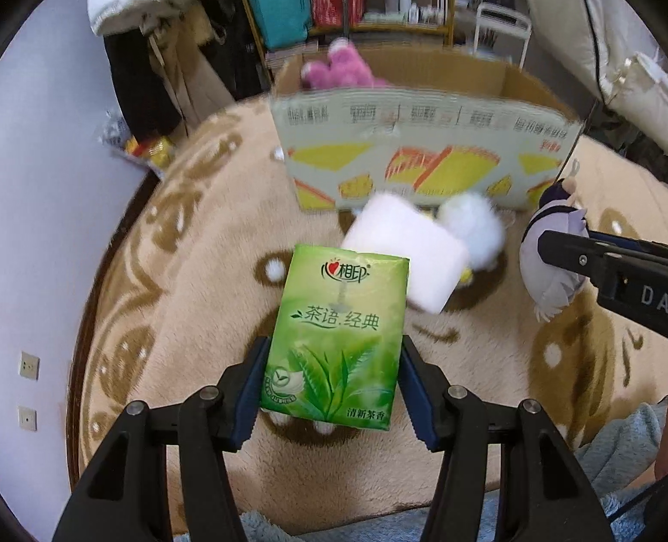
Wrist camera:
Measured in 3D, the distance from point column 280, row 241 to point column 212, row 235 is 0.076m.
The depth of point column 487, row 151 is 0.159m.
From the lens, point column 212, row 235 is about 0.242m away.
The distance from point column 550, row 225 to point column 487, row 151 is 0.079m.
Ranking point column 187, row 181 and point column 402, row 202 by depth, the farther comes out as point column 187, row 181.
Looking through the camera, point column 228, row 410 is about 0.069m away.
Weighing point column 280, row 241 against point column 550, row 225 for camera distance, the nearer is point column 550, row 225.
A string stretched from point column 187, row 181 to point column 402, row 202 would measure 0.293m.
